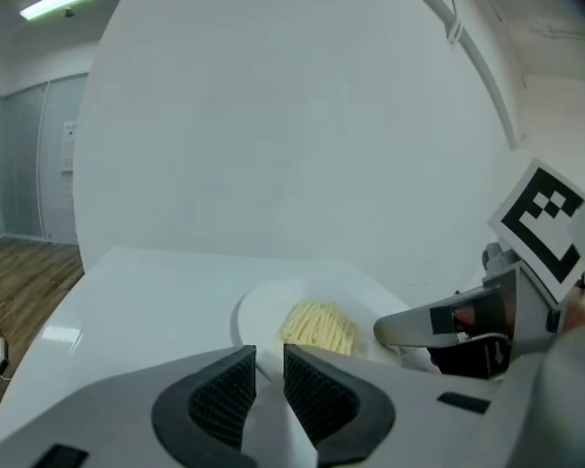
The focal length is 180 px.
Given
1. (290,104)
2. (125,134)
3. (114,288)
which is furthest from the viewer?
(290,104)

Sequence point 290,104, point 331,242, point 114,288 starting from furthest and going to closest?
point 331,242, point 290,104, point 114,288

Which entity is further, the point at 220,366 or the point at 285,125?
the point at 285,125

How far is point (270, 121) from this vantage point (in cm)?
27.1

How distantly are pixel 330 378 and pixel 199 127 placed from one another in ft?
1.067

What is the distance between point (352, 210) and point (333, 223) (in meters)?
0.054

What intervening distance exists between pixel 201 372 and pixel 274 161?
29.7 centimetres

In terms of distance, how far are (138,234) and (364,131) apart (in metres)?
0.462

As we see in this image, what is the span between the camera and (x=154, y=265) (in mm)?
191

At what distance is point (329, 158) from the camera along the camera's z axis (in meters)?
0.329

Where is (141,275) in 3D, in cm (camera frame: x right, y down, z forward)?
(-17.4, 4.5, 16.0)

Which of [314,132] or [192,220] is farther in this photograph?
[314,132]

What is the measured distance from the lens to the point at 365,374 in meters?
0.062

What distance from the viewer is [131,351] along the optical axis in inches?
3.02

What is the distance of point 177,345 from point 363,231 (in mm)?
407

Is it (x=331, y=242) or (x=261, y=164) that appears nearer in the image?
(x=261, y=164)

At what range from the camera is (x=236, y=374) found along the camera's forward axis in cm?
7.1

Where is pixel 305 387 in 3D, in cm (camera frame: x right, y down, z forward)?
(0.9, 8.0, 7.4)

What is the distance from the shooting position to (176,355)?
0.092 m

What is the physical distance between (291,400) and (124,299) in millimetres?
168

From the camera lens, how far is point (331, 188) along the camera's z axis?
1.138 ft

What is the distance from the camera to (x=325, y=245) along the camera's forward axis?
1.232 feet

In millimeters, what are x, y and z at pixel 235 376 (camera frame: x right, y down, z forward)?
(-27, 71, 70)
